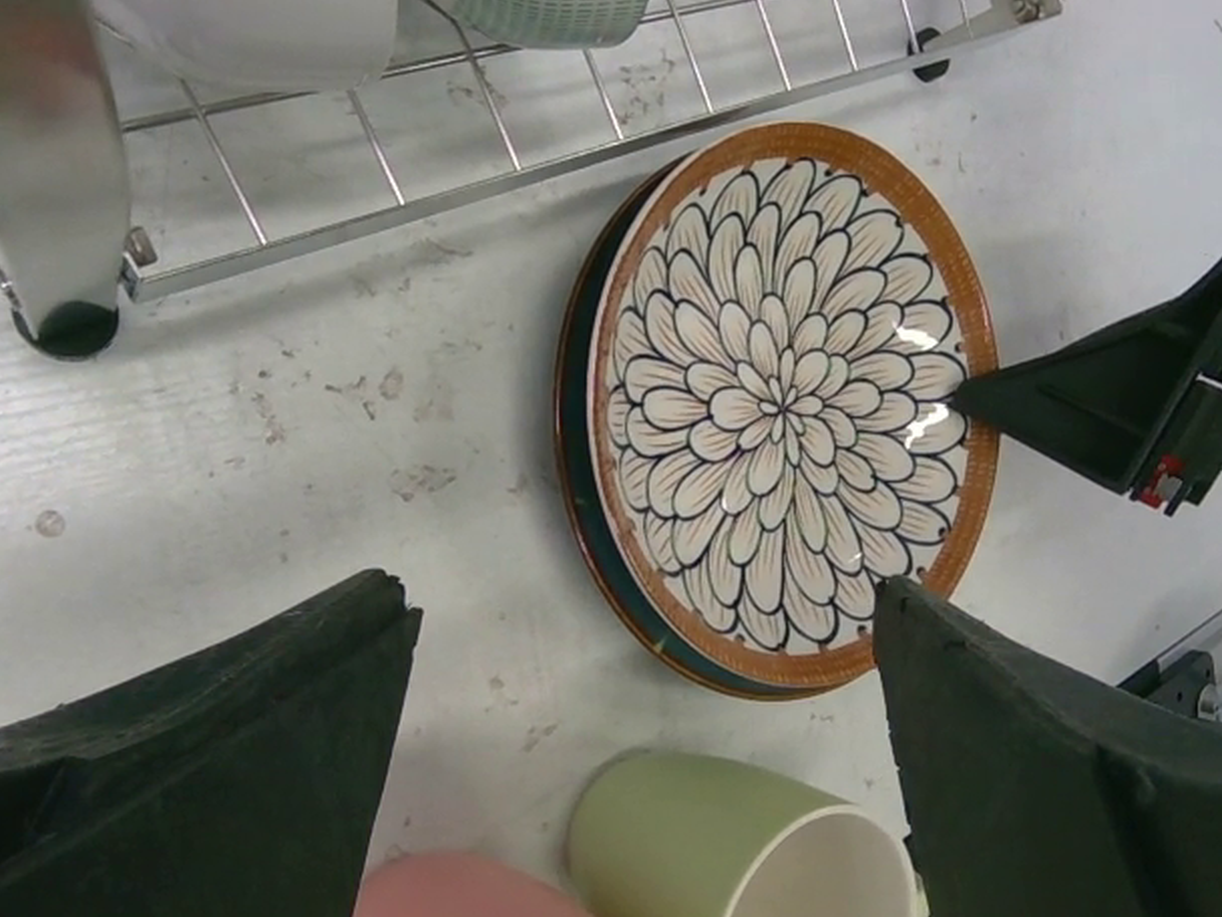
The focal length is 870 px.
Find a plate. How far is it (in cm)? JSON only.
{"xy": [792, 326], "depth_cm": 34.6}
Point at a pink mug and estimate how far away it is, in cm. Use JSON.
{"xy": [449, 909], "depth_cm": 23.5}
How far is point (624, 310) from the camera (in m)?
0.288
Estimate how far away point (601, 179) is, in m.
0.321
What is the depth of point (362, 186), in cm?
27.2
